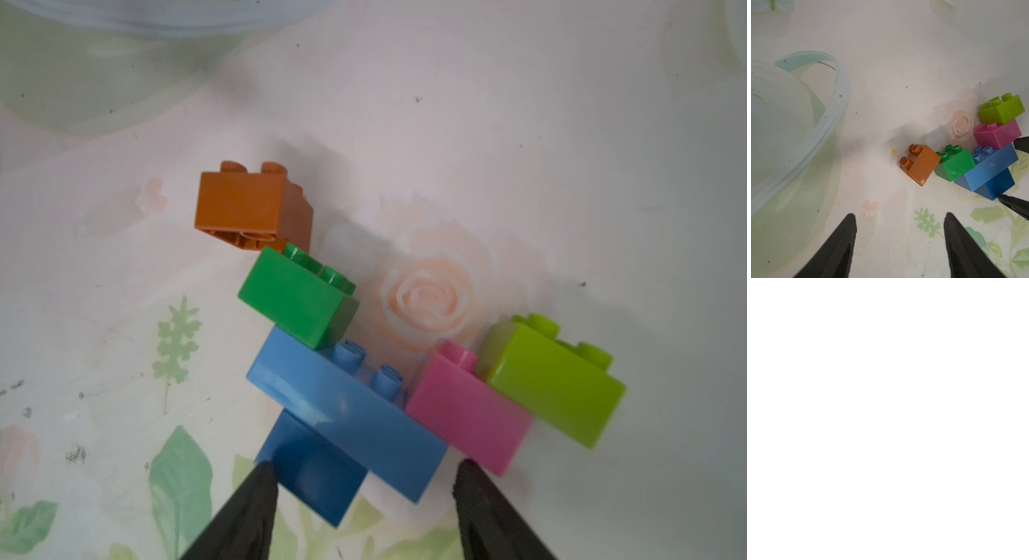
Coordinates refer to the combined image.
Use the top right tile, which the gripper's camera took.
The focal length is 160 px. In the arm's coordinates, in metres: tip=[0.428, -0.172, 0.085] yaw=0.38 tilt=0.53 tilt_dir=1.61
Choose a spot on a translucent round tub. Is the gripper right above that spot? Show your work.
Translucent round tub: pixel (838, 96)
Where the gripper would land: (888, 185)
Error right in the image ~ -0.053 m
Error up in the image ~ 0.091 m
Image right, in the arm's axes = (cos(yaw), sin(yaw)) = (cos(0.38), sin(0.38)) = (0.929, 0.371)
Image up, in the arm's axes = (-sin(yaw), cos(yaw)) = (-0.371, 0.929)
Move = error right * image right + error up * image up = -0.053 * (0.929, 0.371) + 0.091 * (-0.371, 0.929) = (-0.083, 0.065) m
Target = tip + move = (0.428, -0.172) + (-0.083, 0.065) = (0.345, -0.107) m
Distance to move = sqrt((-0.083)**2 + 0.065**2) = 0.105 m
Lined up (within 0.02 m)? 0.105 >= 0.02, so no
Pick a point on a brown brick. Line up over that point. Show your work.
Brown brick: pixel (920, 164)
Where the gripper would land: (888, 185)
Error right in the image ~ 0.030 m
Error up in the image ~ 0.024 m
Image right, in the arm's axes = (cos(yaw), sin(yaw)) = (cos(0.38), sin(0.38)) = (0.929, 0.371)
Image up, in the arm's axes = (-sin(yaw), cos(yaw)) = (-0.371, 0.929)
Move = error right * image right + error up * image up = 0.030 * (0.929, 0.371) + 0.024 * (-0.371, 0.929) = (0.019, 0.033) m
Target = tip + move = (0.428, -0.172) + (0.019, 0.033) = (0.447, -0.139) m
Distance to move = sqrt(0.019**2 + 0.033**2) = 0.038 m
Already lined up (within 0.02 m)? 0.038 >= 0.02, so no
